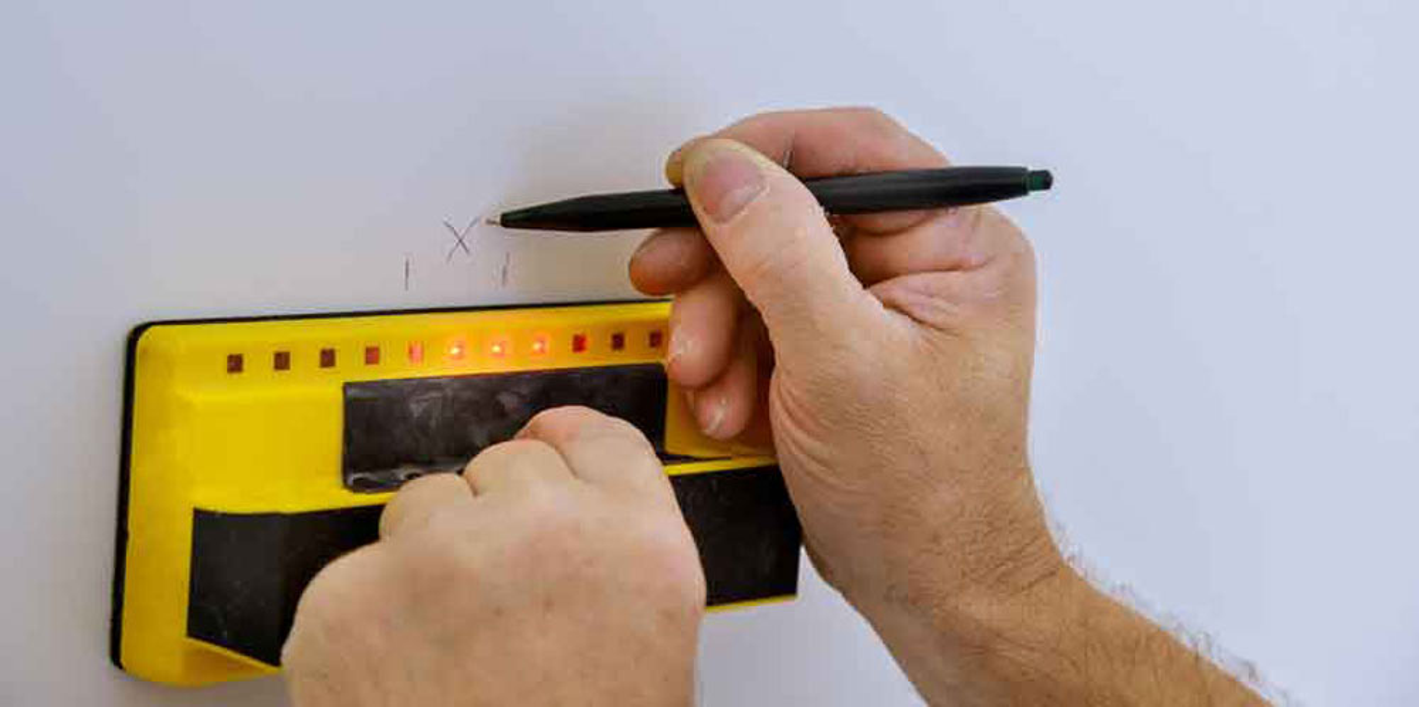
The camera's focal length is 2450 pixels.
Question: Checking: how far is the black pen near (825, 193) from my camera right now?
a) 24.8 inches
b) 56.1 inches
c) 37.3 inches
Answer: a)

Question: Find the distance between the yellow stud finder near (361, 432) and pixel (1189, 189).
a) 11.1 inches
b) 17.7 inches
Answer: a)

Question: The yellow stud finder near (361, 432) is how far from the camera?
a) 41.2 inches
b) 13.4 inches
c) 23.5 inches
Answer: c)

